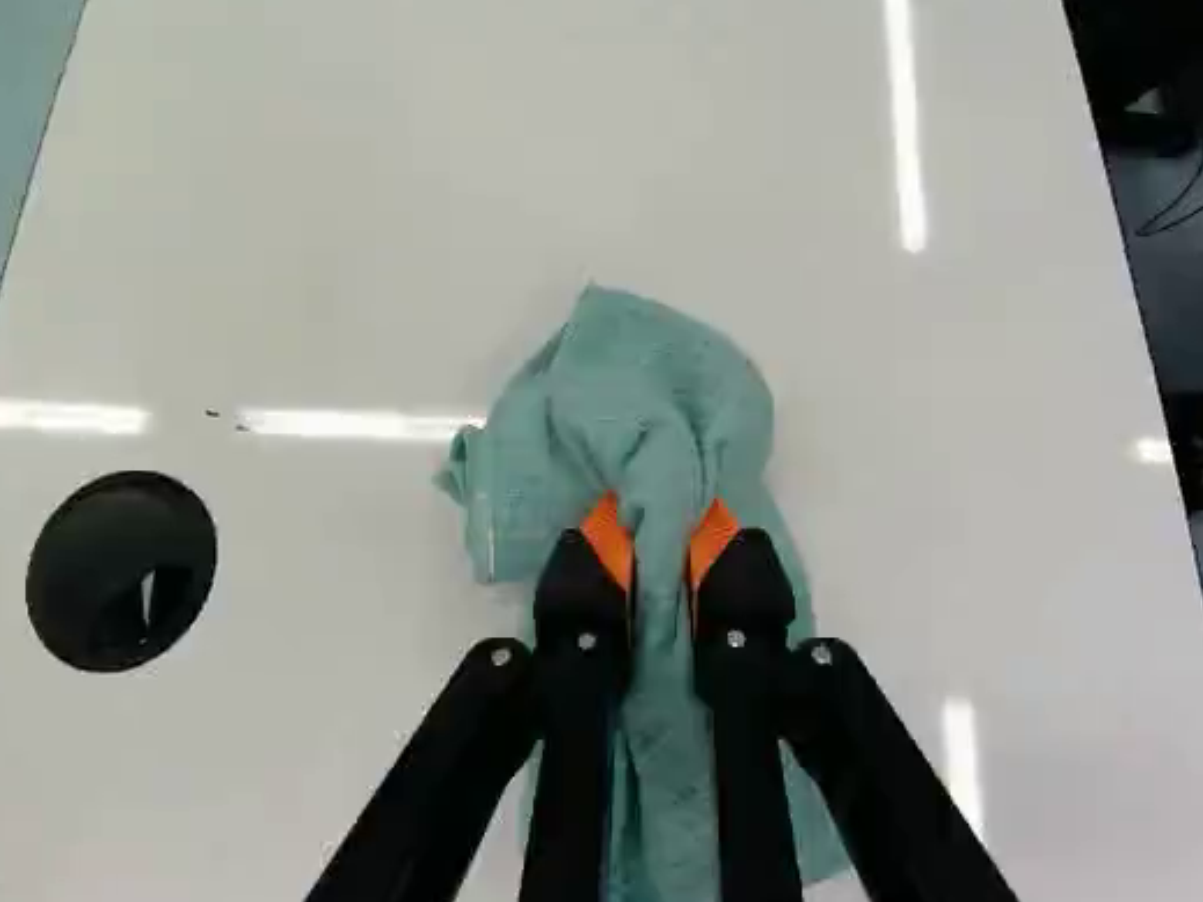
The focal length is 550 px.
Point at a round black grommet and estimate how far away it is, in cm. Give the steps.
Position in the image: (121, 571)
Endpoints: (121, 471), (121, 671)
Size in the image = 671 - 471 = 200 px
True size ≈ 9.1 cm
Depth = focal length × true size / size in the image = 550 × 9.1 / 200 = 25.0 cm
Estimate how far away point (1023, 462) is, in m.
0.268
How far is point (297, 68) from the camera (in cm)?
31.3
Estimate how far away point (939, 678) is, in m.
0.245
